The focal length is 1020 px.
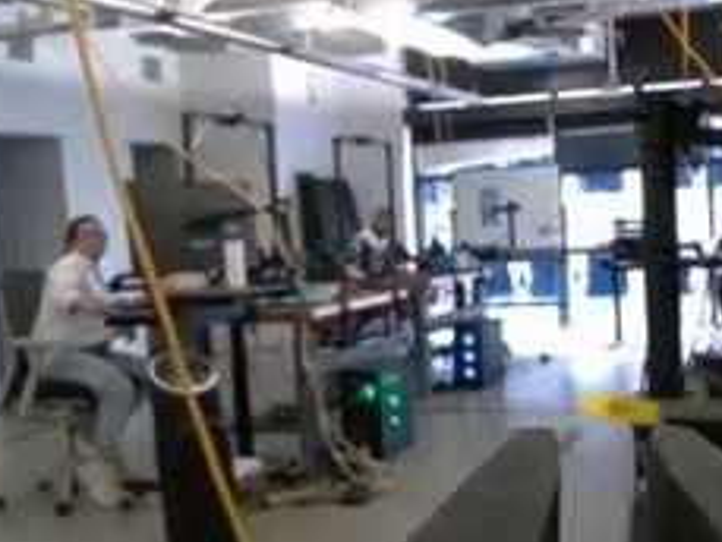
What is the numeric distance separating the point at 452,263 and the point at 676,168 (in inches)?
158.08

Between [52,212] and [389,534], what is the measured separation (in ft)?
11.92

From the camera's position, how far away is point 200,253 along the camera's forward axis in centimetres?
411.2

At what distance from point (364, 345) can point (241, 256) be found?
1052mm

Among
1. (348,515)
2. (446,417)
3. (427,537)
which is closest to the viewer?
(427,537)

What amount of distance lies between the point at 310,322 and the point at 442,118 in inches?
57.75

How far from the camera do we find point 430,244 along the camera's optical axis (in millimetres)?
5361

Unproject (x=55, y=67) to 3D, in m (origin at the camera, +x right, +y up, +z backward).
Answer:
(-1.789, 1.207, -6.482)

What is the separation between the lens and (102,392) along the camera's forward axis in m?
4.21

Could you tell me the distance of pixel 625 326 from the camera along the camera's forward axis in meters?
5.07

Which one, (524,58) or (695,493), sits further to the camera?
(524,58)

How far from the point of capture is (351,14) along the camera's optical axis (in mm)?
5408

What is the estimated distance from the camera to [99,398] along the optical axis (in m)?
4.24

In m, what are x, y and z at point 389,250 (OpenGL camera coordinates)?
(0.161, 0.102, -5.298)

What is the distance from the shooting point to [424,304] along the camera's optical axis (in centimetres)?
534.0

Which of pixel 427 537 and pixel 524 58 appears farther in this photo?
pixel 524 58

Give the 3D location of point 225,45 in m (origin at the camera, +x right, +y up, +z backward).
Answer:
(-0.684, 1.175, -5.563)

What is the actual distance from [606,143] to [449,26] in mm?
1081

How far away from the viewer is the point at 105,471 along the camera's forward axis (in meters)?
4.43

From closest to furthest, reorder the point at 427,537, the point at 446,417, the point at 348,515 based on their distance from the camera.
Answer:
the point at 427,537 → the point at 348,515 → the point at 446,417

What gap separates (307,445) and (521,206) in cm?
168.6

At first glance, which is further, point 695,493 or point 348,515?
point 348,515

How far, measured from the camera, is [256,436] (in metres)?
4.88
